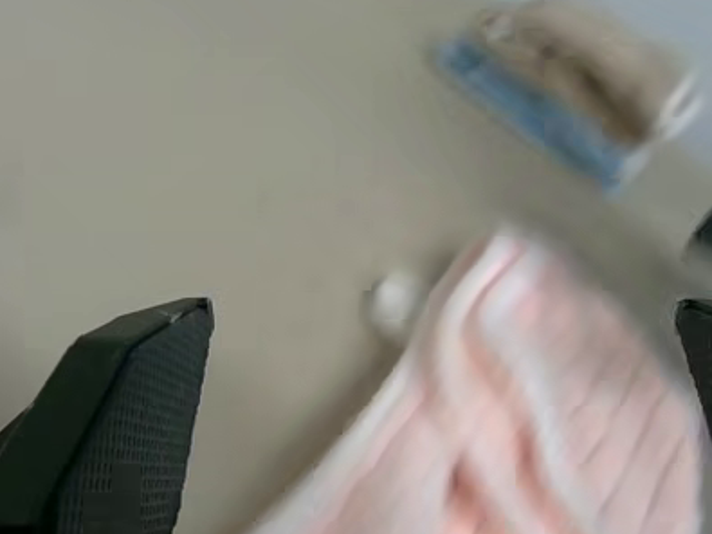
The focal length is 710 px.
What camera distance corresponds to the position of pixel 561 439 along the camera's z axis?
0.808 ft

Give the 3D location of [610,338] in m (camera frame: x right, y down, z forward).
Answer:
(0.114, 0.032, 0.315)

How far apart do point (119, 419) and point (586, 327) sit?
27.2 centimetres

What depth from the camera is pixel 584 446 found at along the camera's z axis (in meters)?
0.25

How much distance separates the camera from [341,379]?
230mm

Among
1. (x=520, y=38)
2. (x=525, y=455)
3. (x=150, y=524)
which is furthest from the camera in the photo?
(x=520, y=38)

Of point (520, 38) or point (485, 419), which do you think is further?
point (520, 38)

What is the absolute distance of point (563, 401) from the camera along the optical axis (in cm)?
26.5

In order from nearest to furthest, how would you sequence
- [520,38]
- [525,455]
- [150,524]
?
1. [150,524]
2. [525,455]
3. [520,38]

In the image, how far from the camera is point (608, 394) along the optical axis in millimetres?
284

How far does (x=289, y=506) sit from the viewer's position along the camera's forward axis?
0.587 feet

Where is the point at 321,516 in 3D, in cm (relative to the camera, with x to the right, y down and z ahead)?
(-0.9, 6.4, 18.3)

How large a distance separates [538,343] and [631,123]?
224 millimetres

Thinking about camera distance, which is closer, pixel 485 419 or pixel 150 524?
pixel 150 524

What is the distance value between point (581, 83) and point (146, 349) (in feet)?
1.40

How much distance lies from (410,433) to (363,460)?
0.02 meters

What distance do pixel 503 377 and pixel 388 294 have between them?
5.3 cm

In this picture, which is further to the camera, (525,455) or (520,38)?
(520,38)

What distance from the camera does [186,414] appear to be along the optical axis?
93 millimetres

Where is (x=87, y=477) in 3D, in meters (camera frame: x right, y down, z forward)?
(-0.024, 0.019, 0.064)

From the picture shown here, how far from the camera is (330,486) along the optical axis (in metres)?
0.19

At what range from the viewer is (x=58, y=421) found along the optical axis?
0.217ft
